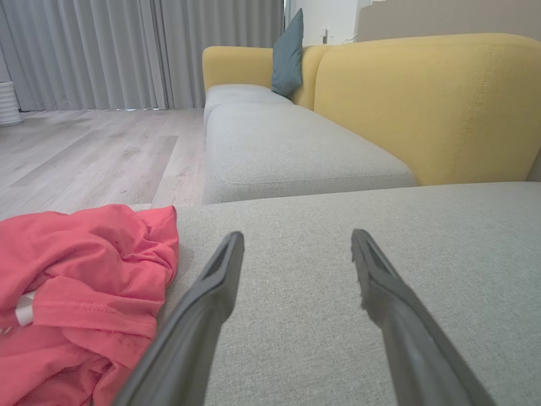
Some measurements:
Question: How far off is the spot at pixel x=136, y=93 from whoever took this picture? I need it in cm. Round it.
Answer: 340 cm

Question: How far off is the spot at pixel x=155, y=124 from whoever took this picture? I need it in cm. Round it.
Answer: 274 cm

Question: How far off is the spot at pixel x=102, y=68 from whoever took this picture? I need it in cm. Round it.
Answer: 324 cm

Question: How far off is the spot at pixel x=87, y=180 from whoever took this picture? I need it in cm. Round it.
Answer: 151 cm

